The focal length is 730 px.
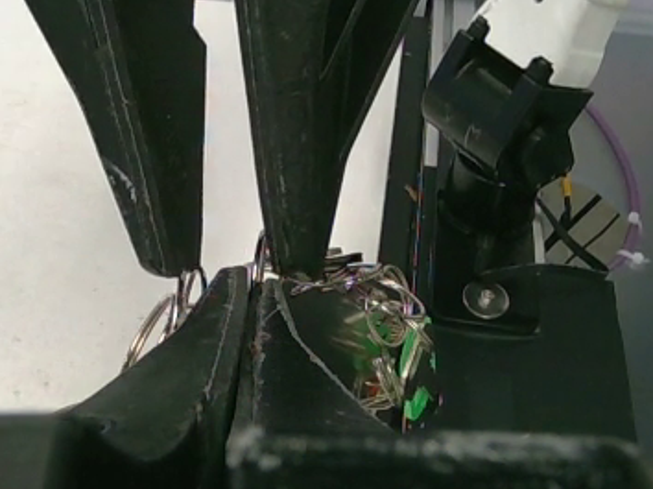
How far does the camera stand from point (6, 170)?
0.550 meters

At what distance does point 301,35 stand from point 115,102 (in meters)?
0.040

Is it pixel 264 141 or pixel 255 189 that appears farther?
pixel 255 189

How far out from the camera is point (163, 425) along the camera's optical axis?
0.075 meters

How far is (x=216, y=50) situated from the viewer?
2.147 feet

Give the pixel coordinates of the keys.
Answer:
(406, 393)

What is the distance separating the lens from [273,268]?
0.150 meters

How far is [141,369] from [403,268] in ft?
1.399

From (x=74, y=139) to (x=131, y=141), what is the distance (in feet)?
1.547

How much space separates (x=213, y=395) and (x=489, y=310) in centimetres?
41.4

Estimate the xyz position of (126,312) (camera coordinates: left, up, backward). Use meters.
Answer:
(0.132, -0.045, -0.473)

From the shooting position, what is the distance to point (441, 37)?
27.04 inches

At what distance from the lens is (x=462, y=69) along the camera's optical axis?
0.438 m

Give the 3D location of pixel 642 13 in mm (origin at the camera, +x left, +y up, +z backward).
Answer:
(-304, 223, -708)

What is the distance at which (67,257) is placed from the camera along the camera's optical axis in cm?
49.9

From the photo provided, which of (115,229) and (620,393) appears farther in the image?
(115,229)

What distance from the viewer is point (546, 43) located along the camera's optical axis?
1.314 ft

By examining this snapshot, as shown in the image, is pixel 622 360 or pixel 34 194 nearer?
pixel 622 360
